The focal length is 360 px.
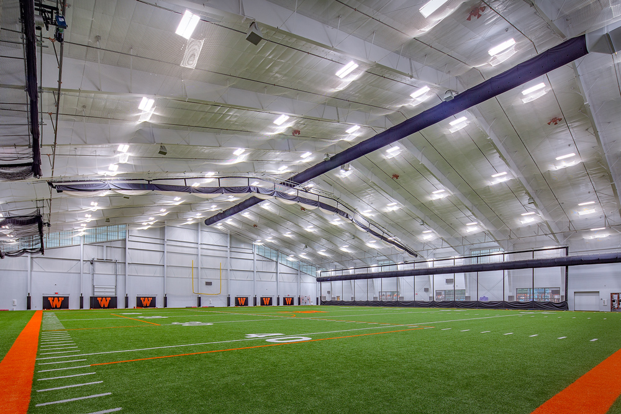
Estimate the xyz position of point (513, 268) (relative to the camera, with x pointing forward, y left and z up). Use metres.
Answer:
(32.69, -18.41, -5.56)

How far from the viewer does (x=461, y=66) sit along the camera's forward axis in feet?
48.5

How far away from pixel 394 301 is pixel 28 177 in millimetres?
41286

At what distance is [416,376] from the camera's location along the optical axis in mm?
5242

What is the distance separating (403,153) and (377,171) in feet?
10.9

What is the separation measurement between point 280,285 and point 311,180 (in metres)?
27.7

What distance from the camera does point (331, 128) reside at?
59.8ft

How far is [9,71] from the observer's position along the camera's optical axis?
6.29m

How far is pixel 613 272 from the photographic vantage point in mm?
29594

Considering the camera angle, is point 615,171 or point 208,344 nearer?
point 208,344

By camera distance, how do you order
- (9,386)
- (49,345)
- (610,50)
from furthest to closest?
(610,50) → (49,345) → (9,386)

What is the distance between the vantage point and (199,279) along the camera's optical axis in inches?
1774

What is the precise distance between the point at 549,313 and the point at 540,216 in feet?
23.5

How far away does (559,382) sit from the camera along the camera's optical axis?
488cm

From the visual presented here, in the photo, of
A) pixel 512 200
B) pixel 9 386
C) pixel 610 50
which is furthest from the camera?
pixel 512 200

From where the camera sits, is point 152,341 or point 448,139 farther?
point 448,139

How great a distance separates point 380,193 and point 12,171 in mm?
24473

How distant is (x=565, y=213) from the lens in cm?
2791

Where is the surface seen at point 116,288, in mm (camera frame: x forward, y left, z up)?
(39250, 21092, -8909)

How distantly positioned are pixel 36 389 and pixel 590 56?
19.9m

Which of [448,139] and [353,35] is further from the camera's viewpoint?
[448,139]

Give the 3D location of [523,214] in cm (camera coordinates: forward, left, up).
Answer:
(2906, -1717, -60)

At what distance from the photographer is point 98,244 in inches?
1519
